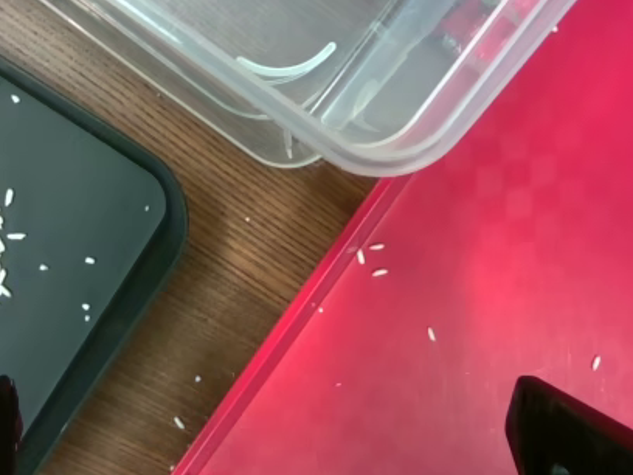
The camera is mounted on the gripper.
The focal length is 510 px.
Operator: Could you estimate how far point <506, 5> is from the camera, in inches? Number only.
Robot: 4.3
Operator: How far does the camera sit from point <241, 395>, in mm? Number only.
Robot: 213
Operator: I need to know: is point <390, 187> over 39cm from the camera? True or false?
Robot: false
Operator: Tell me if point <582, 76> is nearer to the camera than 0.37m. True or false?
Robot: true
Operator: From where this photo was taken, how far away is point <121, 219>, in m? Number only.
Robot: 0.191
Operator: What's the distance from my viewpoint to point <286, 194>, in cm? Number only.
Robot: 20.7
